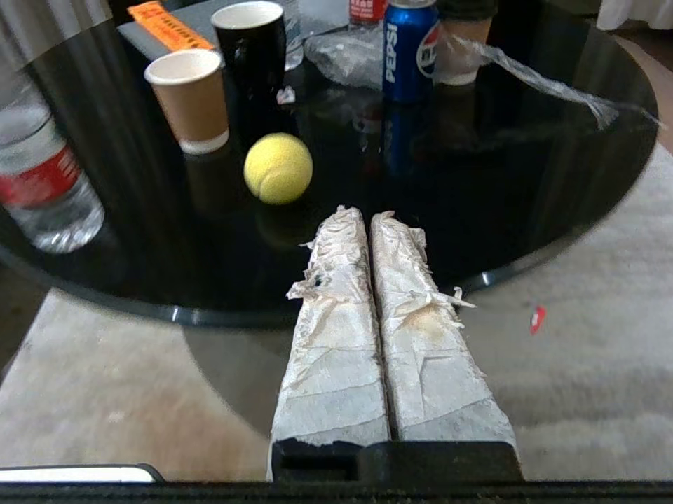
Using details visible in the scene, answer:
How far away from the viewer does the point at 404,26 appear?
1.677 feet

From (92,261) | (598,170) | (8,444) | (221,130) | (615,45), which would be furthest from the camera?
(8,444)

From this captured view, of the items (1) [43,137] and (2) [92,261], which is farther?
(2) [92,261]

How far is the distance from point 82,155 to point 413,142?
393mm

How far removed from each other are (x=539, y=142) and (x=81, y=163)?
20.64 inches

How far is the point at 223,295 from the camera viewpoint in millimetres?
370

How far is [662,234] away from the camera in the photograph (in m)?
0.976

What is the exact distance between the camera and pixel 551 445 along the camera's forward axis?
68.1cm

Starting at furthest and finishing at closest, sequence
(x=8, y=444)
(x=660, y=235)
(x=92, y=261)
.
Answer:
1. (x=660, y=235)
2. (x=8, y=444)
3. (x=92, y=261)

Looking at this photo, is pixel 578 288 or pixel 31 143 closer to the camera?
pixel 31 143

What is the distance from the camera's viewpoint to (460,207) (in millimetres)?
436

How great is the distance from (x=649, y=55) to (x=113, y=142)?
1750 mm

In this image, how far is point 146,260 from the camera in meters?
0.403

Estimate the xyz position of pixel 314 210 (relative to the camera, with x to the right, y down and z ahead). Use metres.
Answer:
(-0.023, -0.040, 0.440)

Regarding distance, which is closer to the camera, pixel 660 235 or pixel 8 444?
pixel 8 444

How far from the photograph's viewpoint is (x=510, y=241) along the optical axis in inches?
15.80

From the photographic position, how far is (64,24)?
4.698 feet

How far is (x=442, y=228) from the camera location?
16.38 inches

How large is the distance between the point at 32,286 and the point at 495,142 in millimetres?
980

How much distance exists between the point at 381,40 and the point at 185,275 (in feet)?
1.368

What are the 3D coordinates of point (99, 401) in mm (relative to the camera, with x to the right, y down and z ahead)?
(-412, 260, 767)

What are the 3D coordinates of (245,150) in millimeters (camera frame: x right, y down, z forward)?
(-107, -117, 521)

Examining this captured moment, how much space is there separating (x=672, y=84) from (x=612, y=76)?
43.16 inches
